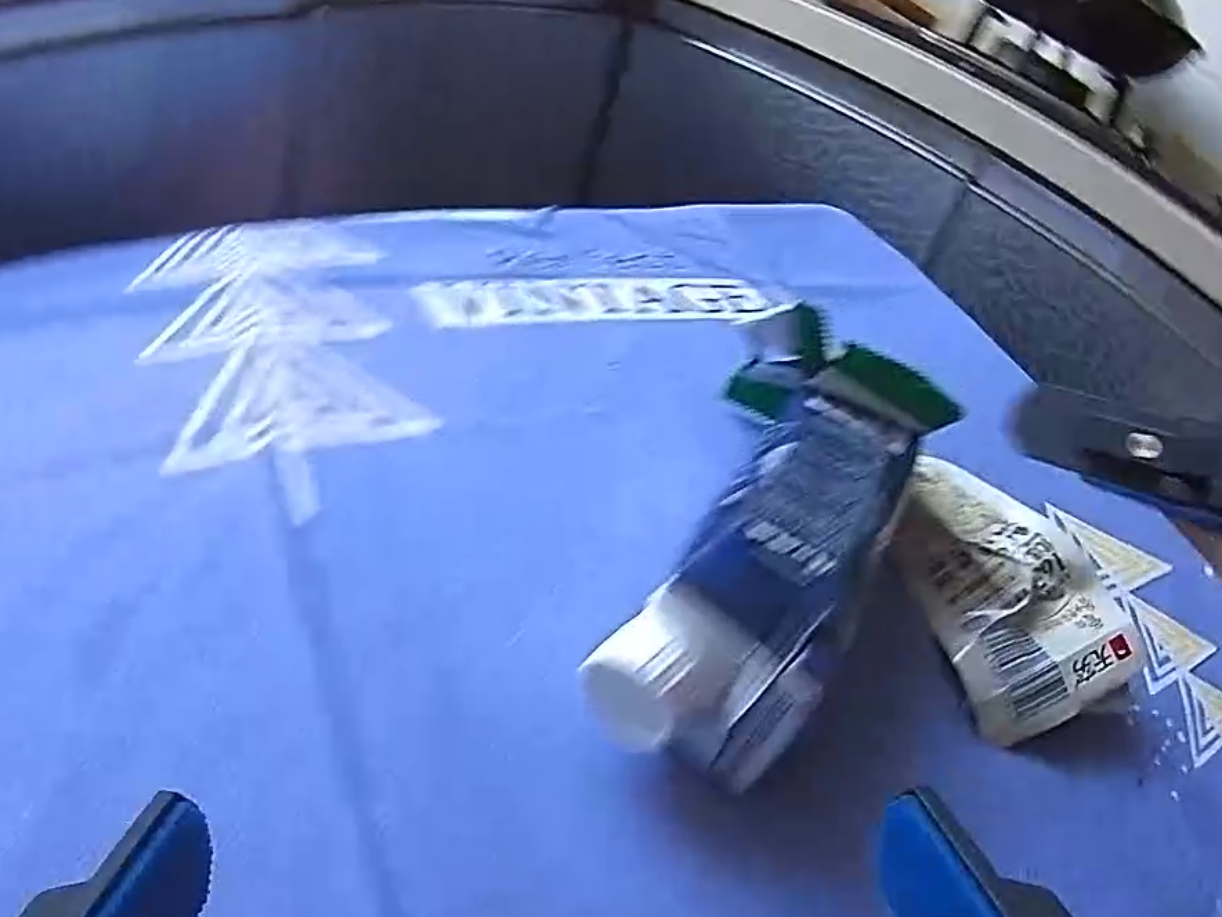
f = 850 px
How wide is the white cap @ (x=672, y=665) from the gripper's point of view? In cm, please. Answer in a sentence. The physical width of the white cap @ (x=672, y=665) comes out to 3.8 cm.
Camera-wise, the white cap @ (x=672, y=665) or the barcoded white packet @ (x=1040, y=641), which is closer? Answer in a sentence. Measured from the camera, the closer of the white cap @ (x=672, y=665) and the barcoded white packet @ (x=1040, y=641) is the white cap.
